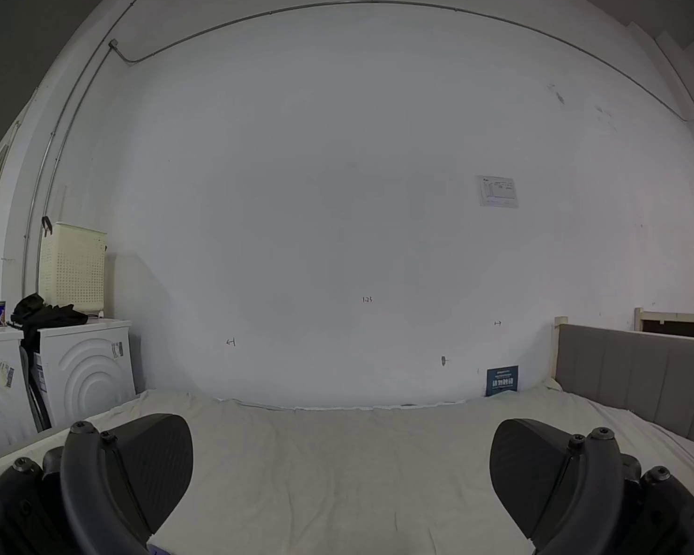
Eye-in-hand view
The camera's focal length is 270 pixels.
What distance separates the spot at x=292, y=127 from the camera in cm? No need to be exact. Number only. 122
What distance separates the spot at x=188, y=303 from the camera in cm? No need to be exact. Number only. 119
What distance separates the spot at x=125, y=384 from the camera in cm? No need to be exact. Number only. 98
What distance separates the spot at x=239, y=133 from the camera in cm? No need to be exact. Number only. 124
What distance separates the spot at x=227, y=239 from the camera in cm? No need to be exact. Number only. 120
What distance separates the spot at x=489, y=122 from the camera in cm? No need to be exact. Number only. 119
